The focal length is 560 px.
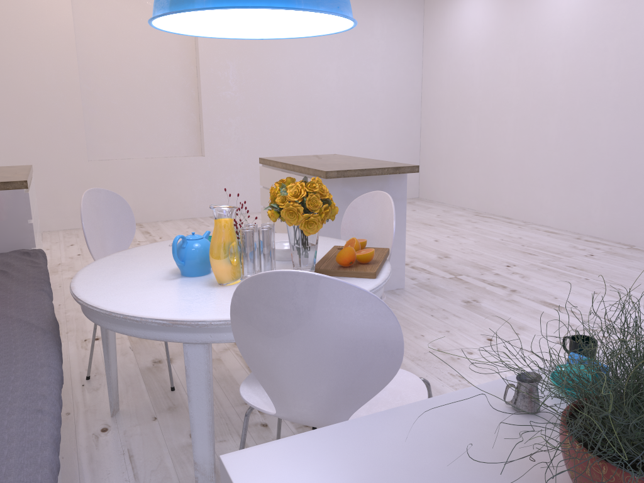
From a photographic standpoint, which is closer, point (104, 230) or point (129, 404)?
point (129, 404)

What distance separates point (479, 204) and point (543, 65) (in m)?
1.73

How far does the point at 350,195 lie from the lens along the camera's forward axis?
11.4 ft

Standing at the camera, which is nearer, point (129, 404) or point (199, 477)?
point (199, 477)

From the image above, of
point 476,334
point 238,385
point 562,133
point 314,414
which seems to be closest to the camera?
point 314,414

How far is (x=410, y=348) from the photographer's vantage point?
9.30ft

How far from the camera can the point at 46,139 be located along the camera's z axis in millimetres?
5622

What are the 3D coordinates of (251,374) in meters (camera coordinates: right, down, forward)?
(-0.20, 0.38, 1.59)

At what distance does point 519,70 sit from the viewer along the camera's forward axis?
585 cm

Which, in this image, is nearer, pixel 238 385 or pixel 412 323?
pixel 238 385

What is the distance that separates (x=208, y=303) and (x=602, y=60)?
4.72 meters

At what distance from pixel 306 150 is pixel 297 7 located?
5.59 m

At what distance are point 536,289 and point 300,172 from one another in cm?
176

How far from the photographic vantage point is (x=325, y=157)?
13.7 feet

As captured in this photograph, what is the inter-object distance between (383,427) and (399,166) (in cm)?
258

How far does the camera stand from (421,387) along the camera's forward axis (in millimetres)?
1507

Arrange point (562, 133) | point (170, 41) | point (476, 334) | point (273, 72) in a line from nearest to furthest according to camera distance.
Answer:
point (476, 334) < point (562, 133) < point (170, 41) < point (273, 72)

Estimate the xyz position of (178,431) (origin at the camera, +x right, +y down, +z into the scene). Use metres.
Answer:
(-0.55, 0.72, 2.13)

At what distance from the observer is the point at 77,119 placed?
18.7 ft

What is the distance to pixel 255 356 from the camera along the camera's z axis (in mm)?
1363

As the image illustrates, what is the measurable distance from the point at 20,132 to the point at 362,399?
5.41 m

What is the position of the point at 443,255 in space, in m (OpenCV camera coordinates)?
(1.01, 0.11, 4.66)

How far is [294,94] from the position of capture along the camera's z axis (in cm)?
665
